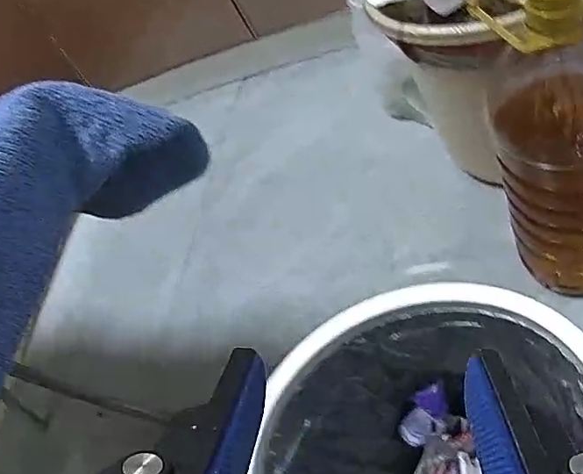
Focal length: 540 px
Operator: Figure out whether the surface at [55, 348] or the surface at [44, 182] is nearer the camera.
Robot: The surface at [44, 182].
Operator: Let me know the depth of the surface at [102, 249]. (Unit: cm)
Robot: 101.5 centimetres.
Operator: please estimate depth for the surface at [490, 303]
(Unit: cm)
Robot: 31.9 centimetres.
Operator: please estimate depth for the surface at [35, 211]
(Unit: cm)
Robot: 32.4 centimetres.
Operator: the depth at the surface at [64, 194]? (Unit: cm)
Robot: 35.2 centimetres.
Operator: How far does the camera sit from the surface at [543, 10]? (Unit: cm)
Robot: 34.2 centimetres.
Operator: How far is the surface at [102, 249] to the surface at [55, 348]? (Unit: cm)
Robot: 21.3 centimetres.
